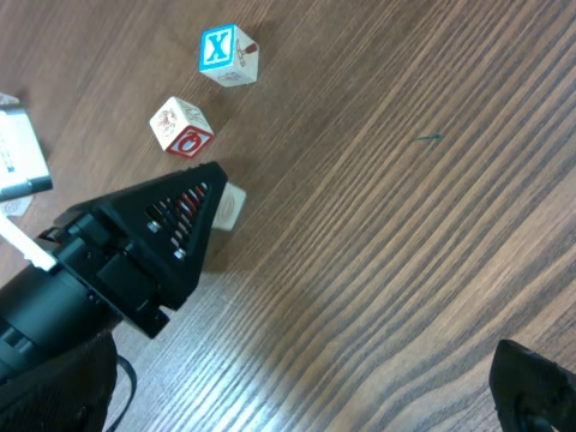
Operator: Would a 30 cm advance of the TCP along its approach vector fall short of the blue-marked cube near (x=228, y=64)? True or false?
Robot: False.
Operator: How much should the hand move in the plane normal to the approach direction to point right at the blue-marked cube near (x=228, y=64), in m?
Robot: Go 0.052 m to the left and 0.055 m up.
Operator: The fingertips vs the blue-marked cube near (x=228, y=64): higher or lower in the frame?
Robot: The fingertips are lower in the frame.
